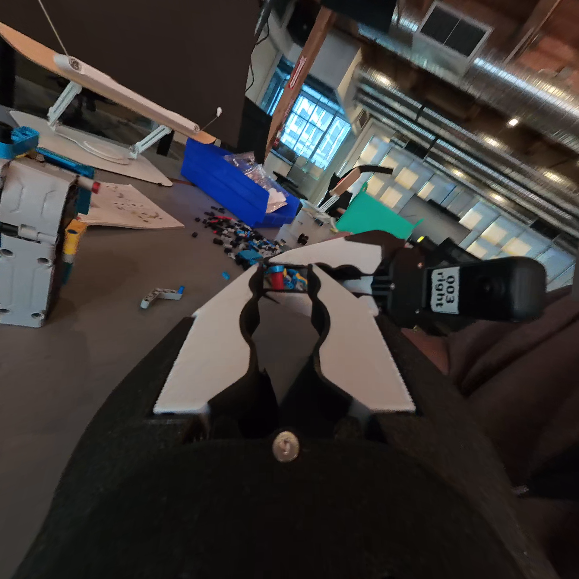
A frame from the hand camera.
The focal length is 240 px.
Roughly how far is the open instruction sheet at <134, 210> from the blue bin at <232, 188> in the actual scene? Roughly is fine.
approx 28 cm

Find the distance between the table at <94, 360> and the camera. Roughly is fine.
It's 18 cm away.

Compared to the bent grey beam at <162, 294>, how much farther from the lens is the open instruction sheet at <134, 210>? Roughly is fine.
Around 11 cm deeper.

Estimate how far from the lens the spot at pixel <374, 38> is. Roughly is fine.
It's roughly 313 cm from the lens.

